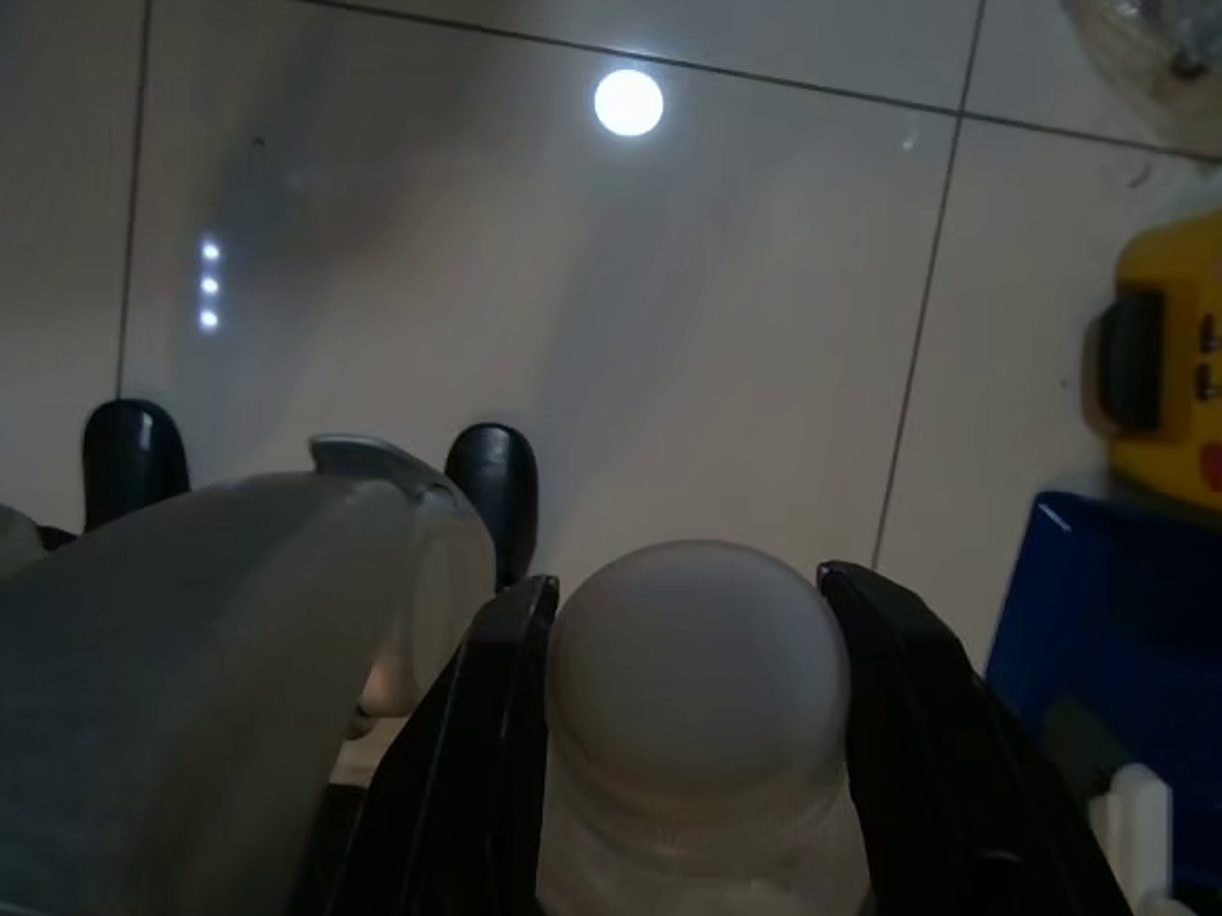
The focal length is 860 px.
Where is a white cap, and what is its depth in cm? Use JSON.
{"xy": [695, 672], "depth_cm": 8.9}
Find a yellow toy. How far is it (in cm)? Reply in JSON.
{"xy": [1210, 353], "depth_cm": 51.9}
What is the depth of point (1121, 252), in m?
0.60
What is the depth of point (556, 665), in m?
0.09
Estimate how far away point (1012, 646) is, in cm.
63.4
